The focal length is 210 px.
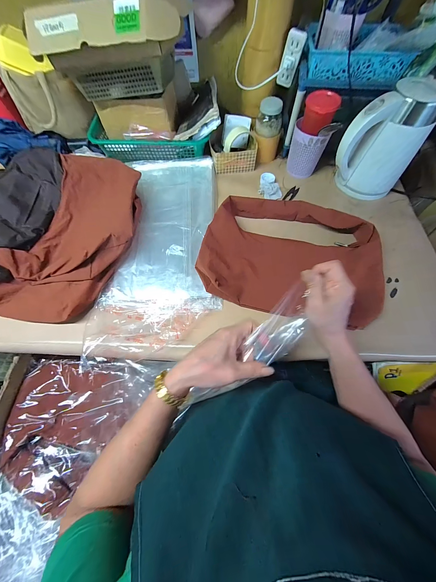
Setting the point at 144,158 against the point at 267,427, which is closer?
the point at 267,427

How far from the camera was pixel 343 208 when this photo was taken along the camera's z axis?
0.574 metres

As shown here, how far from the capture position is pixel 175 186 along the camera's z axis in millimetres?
602

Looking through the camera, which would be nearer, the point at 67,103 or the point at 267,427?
the point at 267,427

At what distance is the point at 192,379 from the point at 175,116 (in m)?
0.781

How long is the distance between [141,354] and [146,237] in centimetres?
27.7

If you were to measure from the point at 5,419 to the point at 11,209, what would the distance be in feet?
1.739

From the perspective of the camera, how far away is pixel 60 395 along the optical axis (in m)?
0.594

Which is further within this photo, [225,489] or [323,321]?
[323,321]

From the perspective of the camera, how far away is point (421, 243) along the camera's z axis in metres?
0.511

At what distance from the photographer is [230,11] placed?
51.9 cm

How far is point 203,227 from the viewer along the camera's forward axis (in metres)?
0.547

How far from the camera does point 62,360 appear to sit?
2.076 ft

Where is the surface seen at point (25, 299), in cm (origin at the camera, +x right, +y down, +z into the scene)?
(-40.5, 1.8, 44.6)

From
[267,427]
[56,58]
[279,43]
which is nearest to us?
[267,427]

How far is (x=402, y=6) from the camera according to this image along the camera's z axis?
499 millimetres

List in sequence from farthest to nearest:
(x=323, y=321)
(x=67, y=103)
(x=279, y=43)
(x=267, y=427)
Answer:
(x=67, y=103)
(x=279, y=43)
(x=323, y=321)
(x=267, y=427)

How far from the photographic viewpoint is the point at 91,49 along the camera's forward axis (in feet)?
1.412

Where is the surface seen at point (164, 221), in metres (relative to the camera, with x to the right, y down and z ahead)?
(-0.139, -0.179, 0.548)

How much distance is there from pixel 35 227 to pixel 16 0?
583 millimetres

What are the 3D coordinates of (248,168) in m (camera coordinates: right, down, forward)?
(0.092, -0.371, 0.643)

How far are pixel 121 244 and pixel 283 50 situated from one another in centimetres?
62.1

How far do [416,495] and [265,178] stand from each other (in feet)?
2.187
